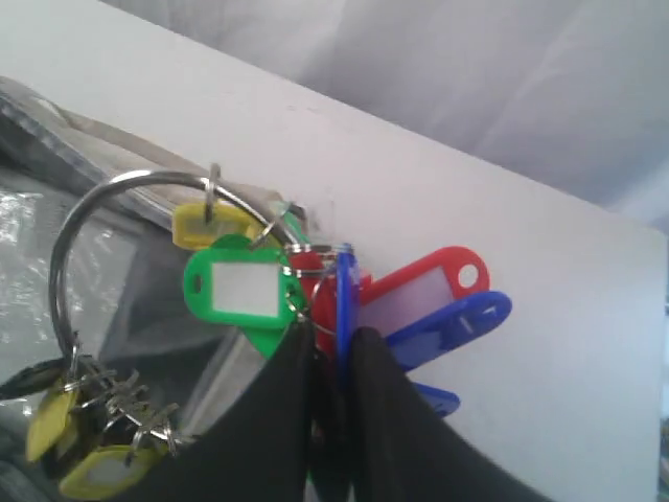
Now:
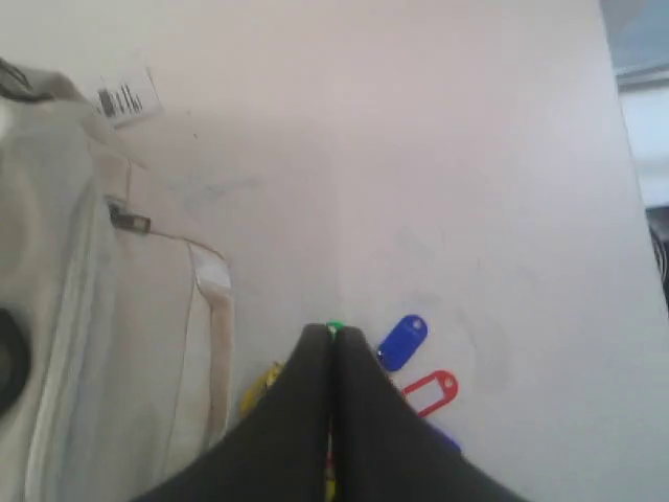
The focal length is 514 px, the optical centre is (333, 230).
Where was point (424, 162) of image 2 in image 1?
[520, 350]
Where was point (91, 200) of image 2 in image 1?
hidden
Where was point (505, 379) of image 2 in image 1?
out of view
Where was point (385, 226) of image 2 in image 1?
[478, 390]
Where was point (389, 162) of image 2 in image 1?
[494, 339]
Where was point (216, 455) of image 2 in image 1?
on the gripper
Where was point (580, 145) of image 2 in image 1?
[638, 382]
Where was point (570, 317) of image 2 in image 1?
out of view
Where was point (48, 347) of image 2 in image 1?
hidden
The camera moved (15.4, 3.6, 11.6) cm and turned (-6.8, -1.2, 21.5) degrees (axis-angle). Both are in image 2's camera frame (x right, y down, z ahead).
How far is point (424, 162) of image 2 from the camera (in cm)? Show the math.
Match in image 1: (520, 350)
Lens distortion: small
Without the rotation = (520, 350) rotated by (6.8, 1.2, -21.5) degrees = (549, 211)
Disparity in x = 549 - 424 = 125 px
Pixels from centre = 549 - 333 = 216 px
Depth = (focal length * move right - pixels from centre * move ahead) / disparity = (514 * 15.4 - 216 * 11.6) / 125 = (7915.6 - 2505.6) / 125 = 5410 / 125 = 43.3 cm
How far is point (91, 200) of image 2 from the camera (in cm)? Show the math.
Match in image 1: hidden, so can't triangulate
Estimated depth ≈ 25.0 cm
